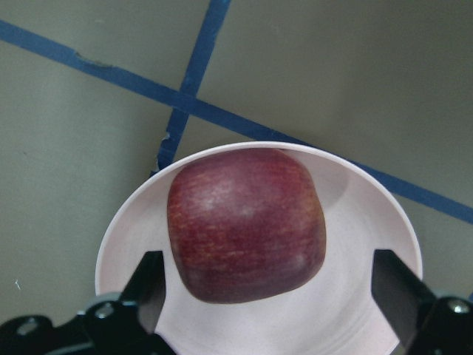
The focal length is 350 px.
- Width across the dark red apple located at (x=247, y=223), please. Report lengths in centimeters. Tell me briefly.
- 6.5 centimetres
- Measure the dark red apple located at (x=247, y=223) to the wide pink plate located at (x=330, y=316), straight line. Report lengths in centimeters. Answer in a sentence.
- They're about 14.4 centimetres apart.
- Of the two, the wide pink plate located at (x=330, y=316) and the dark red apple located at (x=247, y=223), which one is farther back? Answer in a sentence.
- The wide pink plate is deeper.
